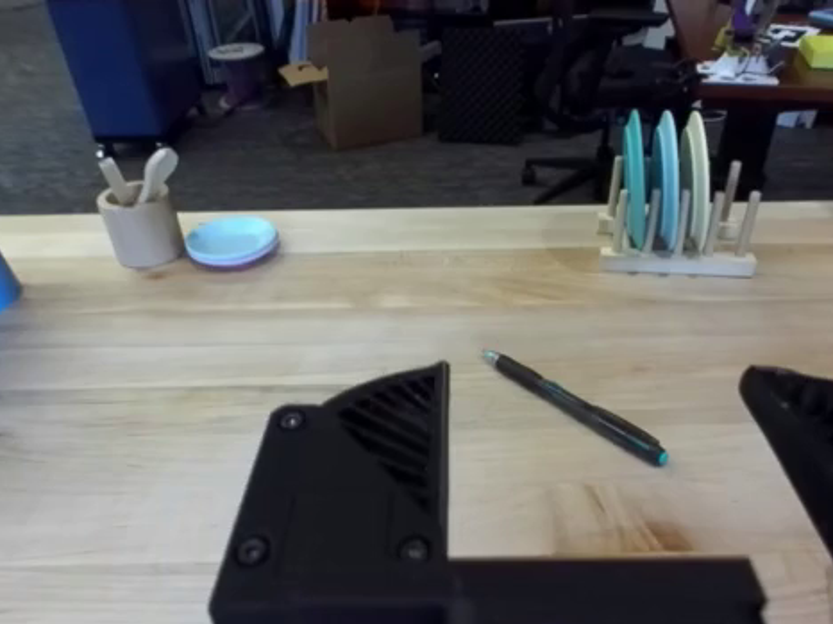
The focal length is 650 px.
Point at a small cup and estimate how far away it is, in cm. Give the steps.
Pixel: (143, 229)
Edges: (109, 235), (175, 213)
Size in the image = √((175 − 109)² + (235 − 213)²) = 70 px
Real size ≈ 5.8 cm
Depth = focal length × real size / size in the image = 650 × 5.8 / 70 = 53.9 cm
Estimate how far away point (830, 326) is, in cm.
49.2
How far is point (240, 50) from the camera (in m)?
3.704
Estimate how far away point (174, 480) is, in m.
0.380
